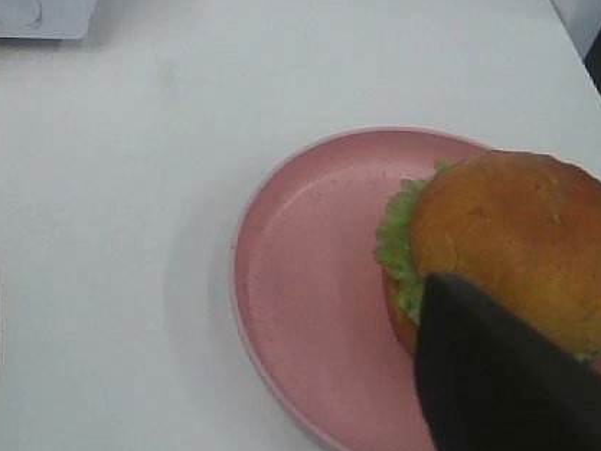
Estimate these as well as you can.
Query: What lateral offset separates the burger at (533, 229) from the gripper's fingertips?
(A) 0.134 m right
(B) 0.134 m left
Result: A
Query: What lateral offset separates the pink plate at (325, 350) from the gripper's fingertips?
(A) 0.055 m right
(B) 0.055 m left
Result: A
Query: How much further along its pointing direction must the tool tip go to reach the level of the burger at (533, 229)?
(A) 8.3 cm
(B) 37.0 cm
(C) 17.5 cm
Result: C
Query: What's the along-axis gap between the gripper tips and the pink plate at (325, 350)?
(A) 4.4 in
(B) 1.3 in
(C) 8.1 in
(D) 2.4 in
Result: C
